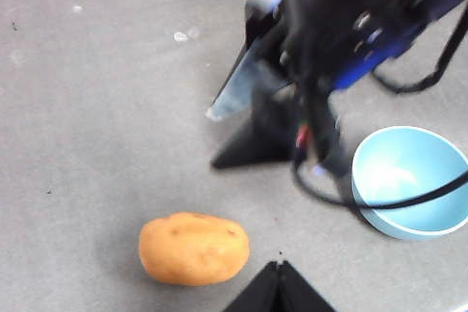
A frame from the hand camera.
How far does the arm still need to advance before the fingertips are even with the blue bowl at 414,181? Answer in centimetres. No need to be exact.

33 centimetres in the pointing direction.

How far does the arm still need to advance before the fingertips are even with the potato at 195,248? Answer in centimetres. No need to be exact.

21 centimetres in the pointing direction.

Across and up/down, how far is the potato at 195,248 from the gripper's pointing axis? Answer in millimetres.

The sideways and vertical offset from the gripper's axis to the potato at 195,248 is 67 millimetres left and 97 millimetres down.

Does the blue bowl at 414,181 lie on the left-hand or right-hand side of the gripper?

Right for the blue bowl at 414,181.

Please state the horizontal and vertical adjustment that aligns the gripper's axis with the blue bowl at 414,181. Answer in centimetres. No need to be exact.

Move the gripper 14 centimetres right and 8 centimetres down.

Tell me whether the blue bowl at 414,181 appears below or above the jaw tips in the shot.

In the shot, the blue bowl at 414,181 is above the jaw tips.

